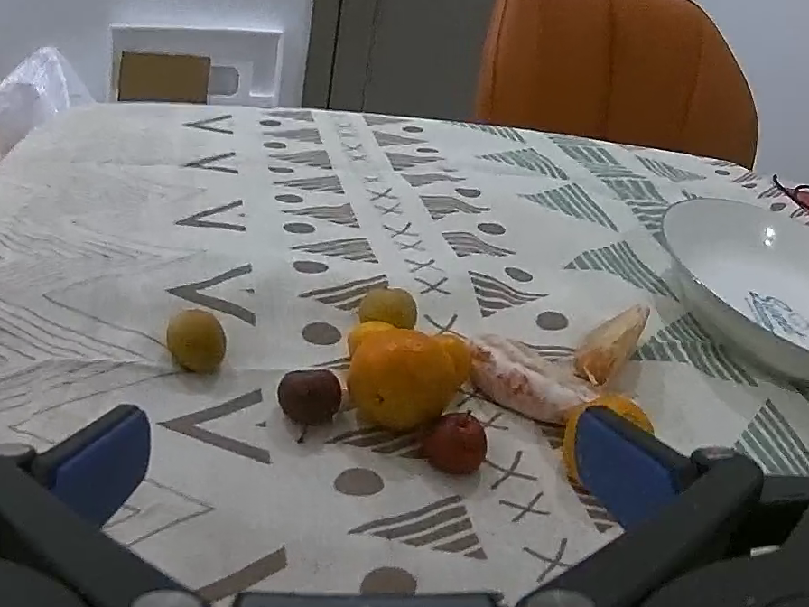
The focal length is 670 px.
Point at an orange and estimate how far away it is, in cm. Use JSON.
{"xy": [399, 377], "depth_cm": 26.2}
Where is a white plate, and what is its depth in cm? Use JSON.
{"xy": [790, 295], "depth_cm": 41.7}
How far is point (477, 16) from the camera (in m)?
1.773
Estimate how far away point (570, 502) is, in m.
0.248
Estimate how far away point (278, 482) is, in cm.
24.0
